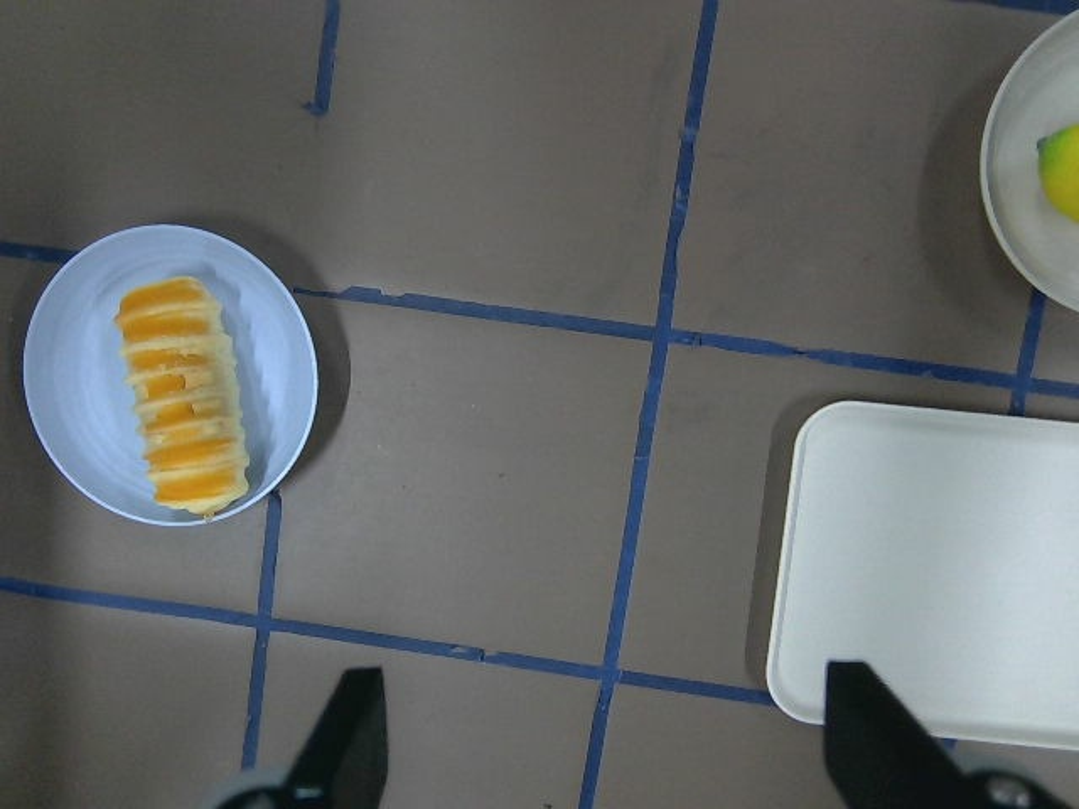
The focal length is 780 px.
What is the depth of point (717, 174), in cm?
51.0
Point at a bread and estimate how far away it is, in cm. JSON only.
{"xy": [177, 346], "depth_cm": 49.5}
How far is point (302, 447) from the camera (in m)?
0.542
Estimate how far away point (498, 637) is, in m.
0.547
